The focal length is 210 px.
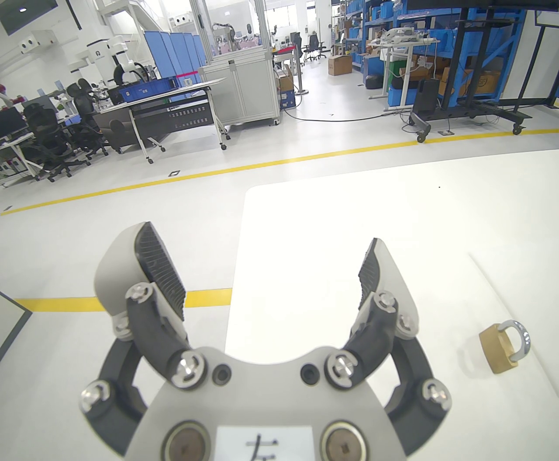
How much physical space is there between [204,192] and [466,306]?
2.04 meters

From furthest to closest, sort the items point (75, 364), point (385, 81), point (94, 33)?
1. point (94, 33)
2. point (385, 81)
3. point (75, 364)

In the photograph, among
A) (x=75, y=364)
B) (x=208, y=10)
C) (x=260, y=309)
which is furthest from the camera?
(x=208, y=10)

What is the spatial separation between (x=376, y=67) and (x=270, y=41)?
2.65 m

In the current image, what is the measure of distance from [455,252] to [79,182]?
13.482ft

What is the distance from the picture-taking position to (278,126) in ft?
9.89

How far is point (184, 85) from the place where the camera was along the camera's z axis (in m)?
2.69

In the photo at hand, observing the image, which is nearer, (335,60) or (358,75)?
(358,75)

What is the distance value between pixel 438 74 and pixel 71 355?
4355 mm

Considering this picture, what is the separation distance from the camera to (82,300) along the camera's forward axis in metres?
1.31

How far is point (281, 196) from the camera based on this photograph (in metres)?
0.48

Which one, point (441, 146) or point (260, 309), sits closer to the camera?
point (260, 309)

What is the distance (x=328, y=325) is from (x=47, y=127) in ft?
15.85

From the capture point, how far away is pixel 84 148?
3.77m

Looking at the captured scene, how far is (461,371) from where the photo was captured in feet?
0.69

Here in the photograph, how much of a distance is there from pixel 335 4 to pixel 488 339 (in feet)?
28.91

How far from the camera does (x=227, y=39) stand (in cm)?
255.2

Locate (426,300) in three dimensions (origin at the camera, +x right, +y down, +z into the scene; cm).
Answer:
(20.8, 9.3, 26.9)

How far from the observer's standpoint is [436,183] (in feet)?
1.40

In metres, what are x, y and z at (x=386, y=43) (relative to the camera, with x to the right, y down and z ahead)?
(1.413, -2.310, 2.387)

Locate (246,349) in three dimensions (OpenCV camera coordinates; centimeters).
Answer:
(-3.3, 15.5, 26.9)

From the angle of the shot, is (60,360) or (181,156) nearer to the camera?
(60,360)

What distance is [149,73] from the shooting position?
2.96 metres
